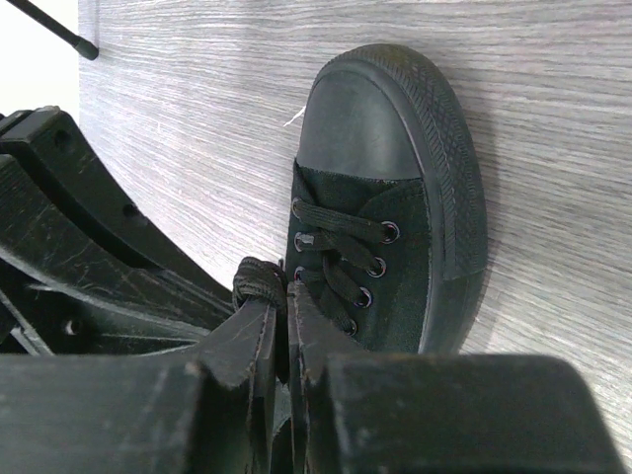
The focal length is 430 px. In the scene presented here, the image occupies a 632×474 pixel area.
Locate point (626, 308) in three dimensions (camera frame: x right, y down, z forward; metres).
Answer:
(0.105, 0.024, 0.150)

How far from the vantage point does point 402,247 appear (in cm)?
16.9

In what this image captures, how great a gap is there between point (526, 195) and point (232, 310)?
120 mm

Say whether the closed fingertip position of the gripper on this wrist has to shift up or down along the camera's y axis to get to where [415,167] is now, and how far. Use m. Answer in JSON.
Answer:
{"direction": "up", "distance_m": 0.043}

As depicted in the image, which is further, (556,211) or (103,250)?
(556,211)

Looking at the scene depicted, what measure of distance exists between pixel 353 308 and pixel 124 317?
9.3cm

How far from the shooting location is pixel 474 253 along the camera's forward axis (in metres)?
0.17

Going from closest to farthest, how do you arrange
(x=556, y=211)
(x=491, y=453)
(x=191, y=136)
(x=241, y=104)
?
(x=491, y=453) → (x=556, y=211) → (x=241, y=104) → (x=191, y=136)

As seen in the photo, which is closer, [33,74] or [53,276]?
[53,276]

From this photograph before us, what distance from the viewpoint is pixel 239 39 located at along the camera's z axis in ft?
0.93

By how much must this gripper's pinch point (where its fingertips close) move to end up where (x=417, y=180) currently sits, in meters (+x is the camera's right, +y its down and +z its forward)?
(0.049, -0.038, 0.008)

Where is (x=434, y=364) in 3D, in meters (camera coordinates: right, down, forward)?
(0.010, 0.010, 0.035)

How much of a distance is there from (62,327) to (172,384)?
0.427 feet

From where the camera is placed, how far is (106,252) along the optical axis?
13.2 cm

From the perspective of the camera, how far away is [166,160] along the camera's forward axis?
37.9 cm

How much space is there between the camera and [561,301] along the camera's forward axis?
164mm

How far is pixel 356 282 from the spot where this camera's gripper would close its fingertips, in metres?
0.04

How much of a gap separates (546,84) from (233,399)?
164 millimetres

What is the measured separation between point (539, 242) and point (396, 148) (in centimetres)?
6.6

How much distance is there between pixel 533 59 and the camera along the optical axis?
0.529 ft

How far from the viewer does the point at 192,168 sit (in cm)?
34.8

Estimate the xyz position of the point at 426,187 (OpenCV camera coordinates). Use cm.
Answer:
(3.9, -1.8, 15.7)

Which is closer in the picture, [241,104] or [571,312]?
[571,312]

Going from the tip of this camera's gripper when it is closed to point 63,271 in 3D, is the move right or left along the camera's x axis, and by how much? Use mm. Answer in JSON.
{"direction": "left", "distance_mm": 61}

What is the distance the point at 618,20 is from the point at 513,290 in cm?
9.9

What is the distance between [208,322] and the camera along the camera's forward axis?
144mm

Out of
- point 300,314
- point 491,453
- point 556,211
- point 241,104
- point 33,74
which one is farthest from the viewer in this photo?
point 33,74
